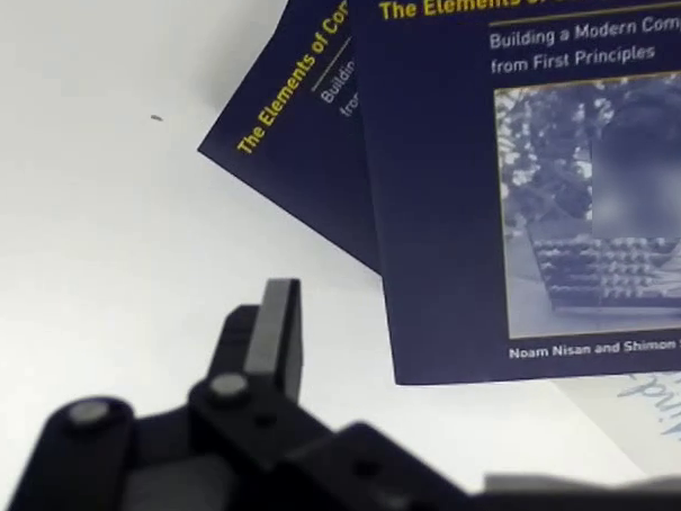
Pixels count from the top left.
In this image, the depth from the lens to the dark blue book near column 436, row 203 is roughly 0.39 meters.
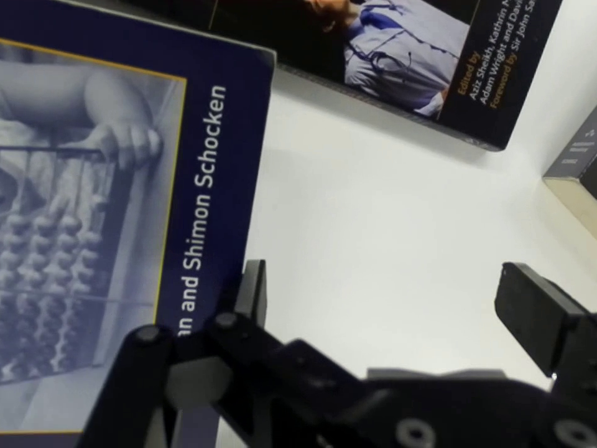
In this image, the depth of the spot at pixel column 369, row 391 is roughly 0.08 meters.
